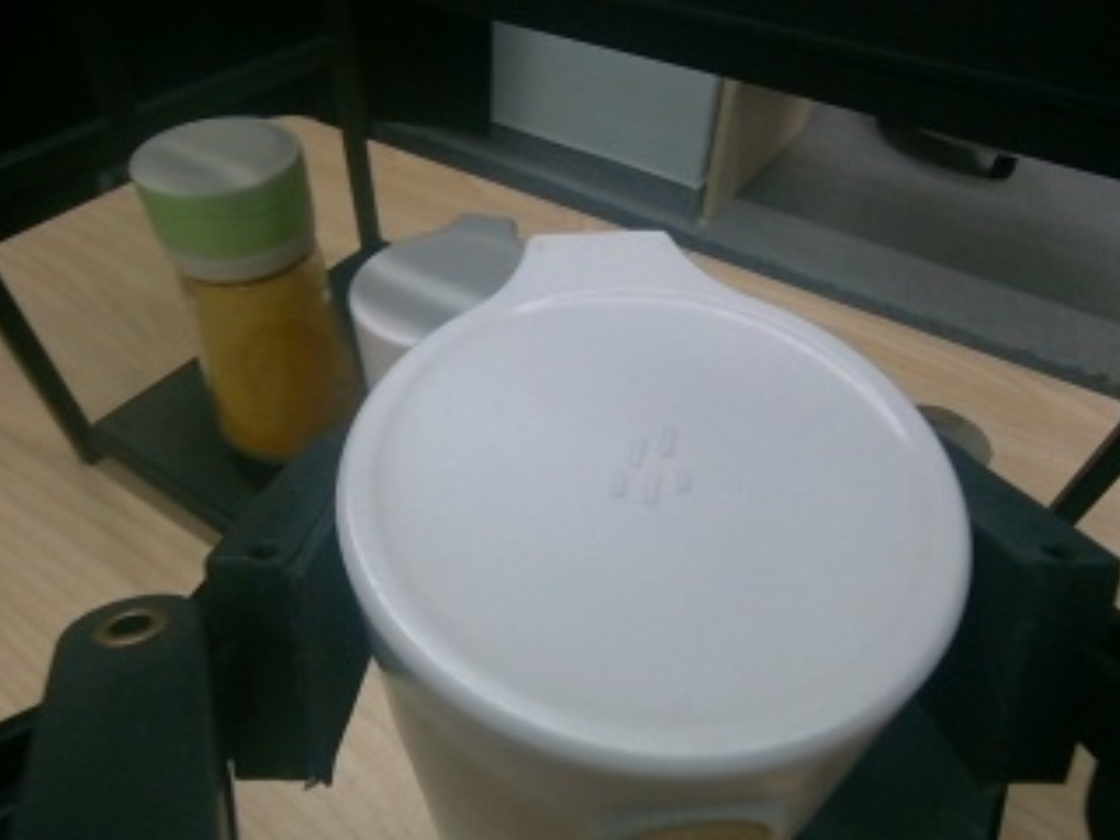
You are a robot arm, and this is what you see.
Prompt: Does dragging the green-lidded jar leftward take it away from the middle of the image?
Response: yes

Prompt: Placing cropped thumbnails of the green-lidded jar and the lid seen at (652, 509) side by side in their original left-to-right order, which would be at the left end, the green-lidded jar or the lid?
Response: the green-lidded jar

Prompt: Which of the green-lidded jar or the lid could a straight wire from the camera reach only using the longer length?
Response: the green-lidded jar

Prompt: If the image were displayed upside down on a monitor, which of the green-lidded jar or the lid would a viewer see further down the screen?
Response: the green-lidded jar

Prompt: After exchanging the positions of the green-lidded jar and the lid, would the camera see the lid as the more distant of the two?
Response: yes

